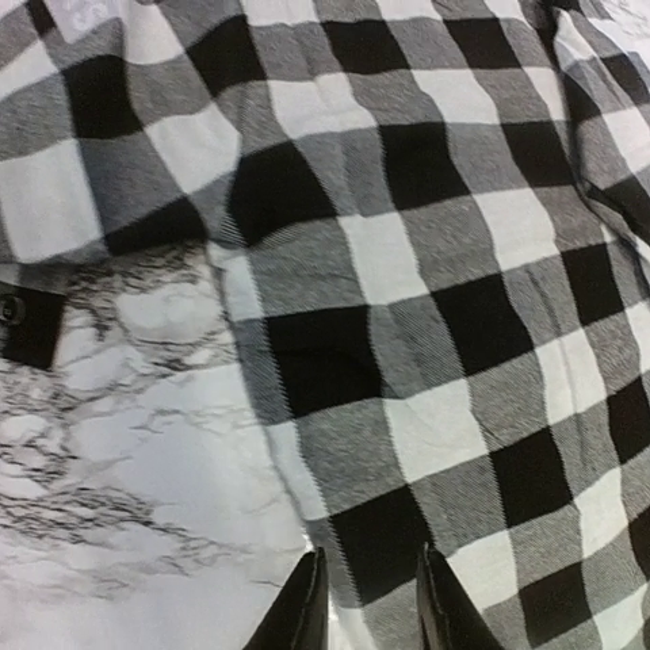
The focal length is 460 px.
Were the black button at [10, 308] moved across to the gripper's other side, would it appear left of the gripper in the image? No
With the camera held level facing south, which way from centre lies the cloth at [443, 253], west or east? West
